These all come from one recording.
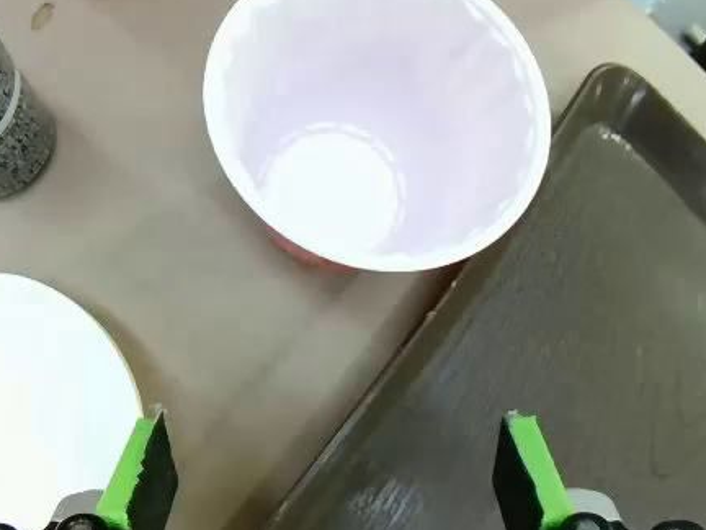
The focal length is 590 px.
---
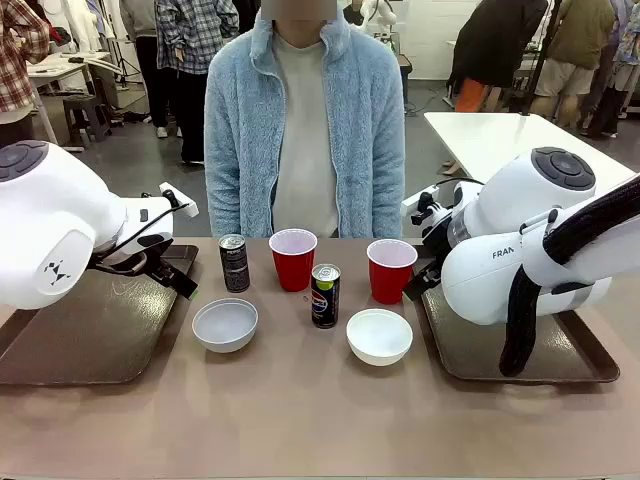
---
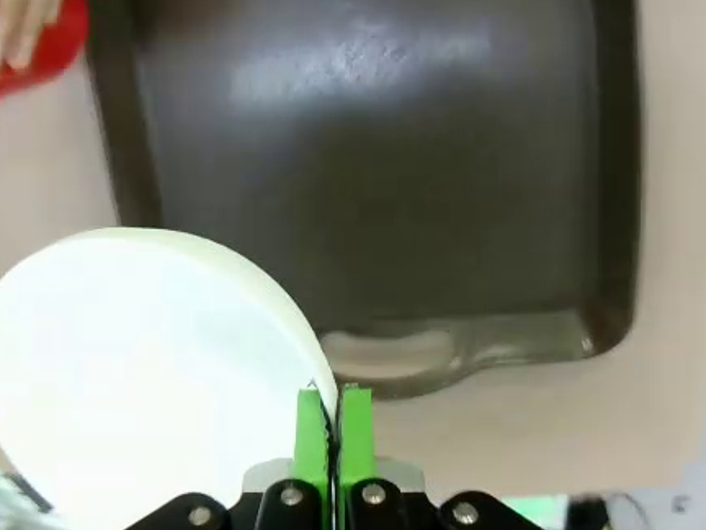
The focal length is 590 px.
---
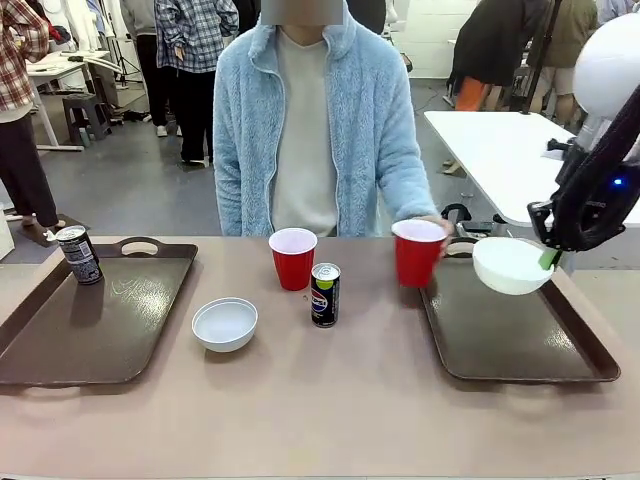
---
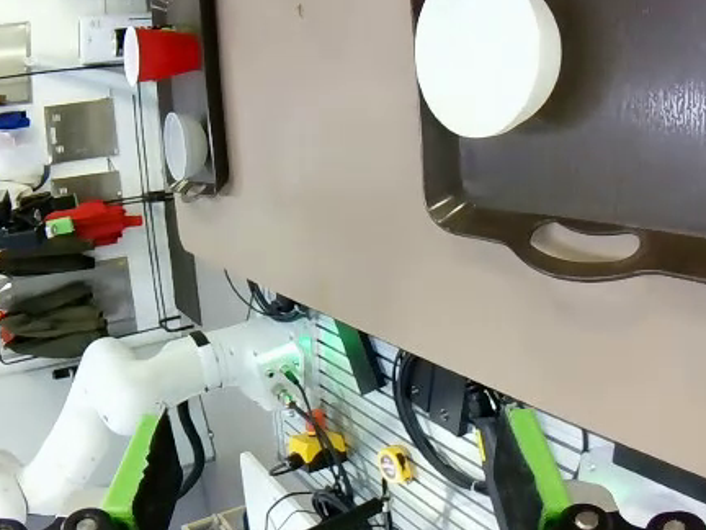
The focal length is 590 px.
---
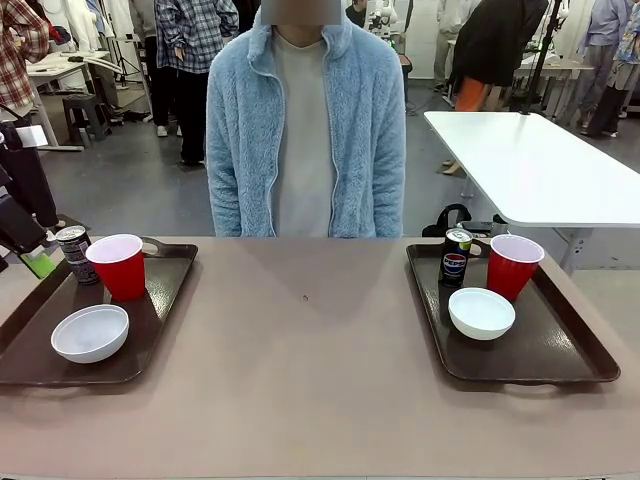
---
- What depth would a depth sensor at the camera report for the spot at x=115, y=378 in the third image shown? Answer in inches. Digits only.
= 6.3
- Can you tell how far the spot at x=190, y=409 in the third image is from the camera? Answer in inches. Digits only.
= 6.6
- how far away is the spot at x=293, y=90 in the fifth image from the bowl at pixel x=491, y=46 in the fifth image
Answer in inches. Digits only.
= 14.5
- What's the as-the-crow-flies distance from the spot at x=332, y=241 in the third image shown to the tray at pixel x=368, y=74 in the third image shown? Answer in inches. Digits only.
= 3.8
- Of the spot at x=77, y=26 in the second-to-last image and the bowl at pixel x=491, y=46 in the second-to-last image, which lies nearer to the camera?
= bowl at pixel x=491, y=46 in the second-to-last image
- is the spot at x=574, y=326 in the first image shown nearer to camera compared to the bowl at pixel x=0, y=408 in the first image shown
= No.
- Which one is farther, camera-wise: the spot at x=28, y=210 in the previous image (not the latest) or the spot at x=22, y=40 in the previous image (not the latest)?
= spot at x=22, y=40 in the previous image (not the latest)
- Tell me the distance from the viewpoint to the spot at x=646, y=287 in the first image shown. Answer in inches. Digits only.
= 10.9
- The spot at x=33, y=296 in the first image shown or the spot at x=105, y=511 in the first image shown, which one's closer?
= spot at x=105, y=511 in the first image shown
